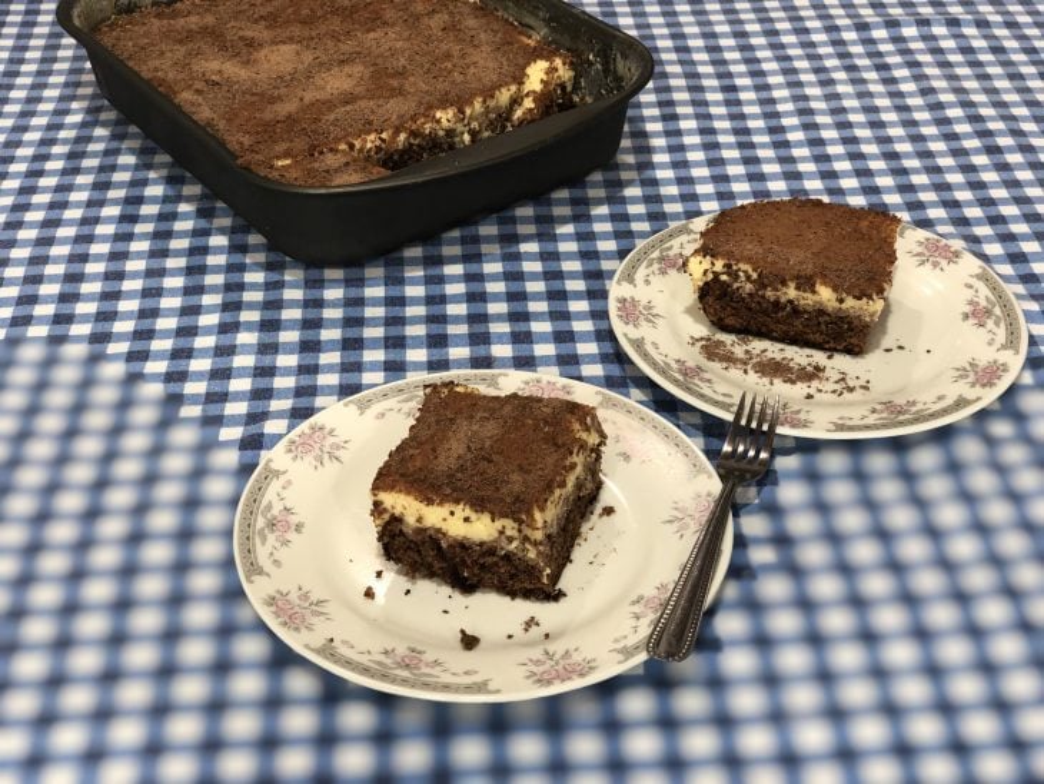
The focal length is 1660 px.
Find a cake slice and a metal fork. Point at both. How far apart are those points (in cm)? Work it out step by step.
Cake slice: pixel (488, 490), depth ~ 62.2 cm
Metal fork: pixel (708, 547), depth ~ 61.4 cm
Offset across the image ~ 8.4 cm
Depth offset = 62.2 - 61.4 = 0.8 cm
Total distance = sqrt(offset across the image**2 + depth offset**2) = sqrt(8.4**2 + 0.8**2) = 8.4 cm
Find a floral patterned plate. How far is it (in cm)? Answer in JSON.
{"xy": [428, 620], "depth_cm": 62.1}
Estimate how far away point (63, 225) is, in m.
0.848
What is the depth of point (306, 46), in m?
0.896
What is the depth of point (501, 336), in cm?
76.6
